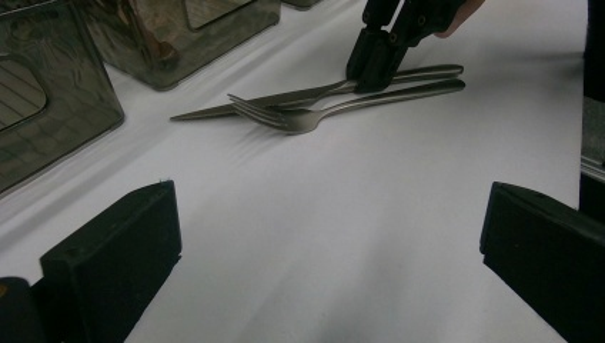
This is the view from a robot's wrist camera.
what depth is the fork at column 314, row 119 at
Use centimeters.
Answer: Maybe 21.1 centimeters.
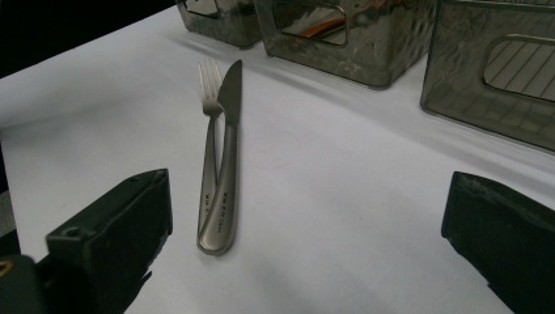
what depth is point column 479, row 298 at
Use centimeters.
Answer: Maybe 11.9 centimeters.
